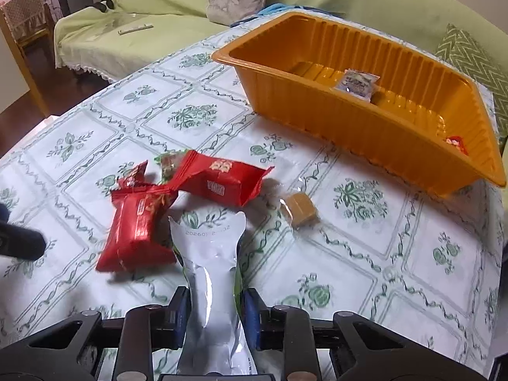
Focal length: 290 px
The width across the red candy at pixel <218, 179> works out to three centimetres.
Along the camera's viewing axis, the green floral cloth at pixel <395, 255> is eighteen centimetres out.
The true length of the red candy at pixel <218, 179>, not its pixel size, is six centimetres.
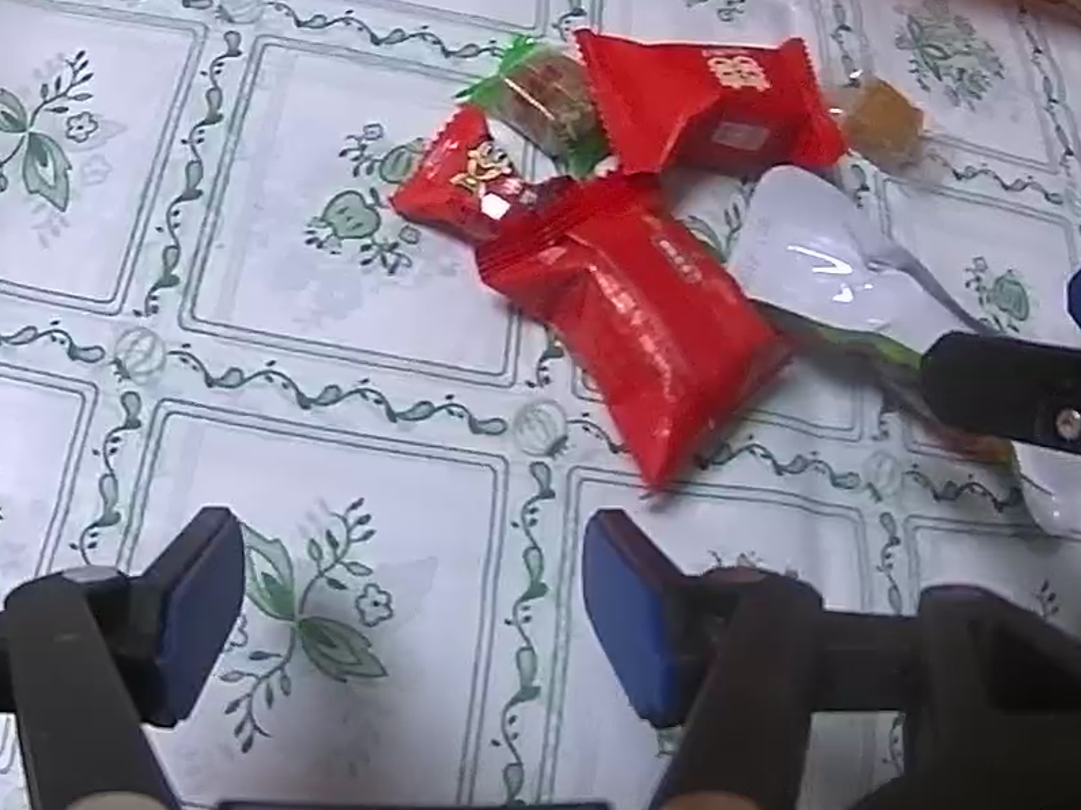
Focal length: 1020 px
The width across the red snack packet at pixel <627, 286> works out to four centimetres.
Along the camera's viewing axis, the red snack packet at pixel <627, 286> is twenty-one centimetres out.
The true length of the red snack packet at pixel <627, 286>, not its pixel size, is six centimetres.
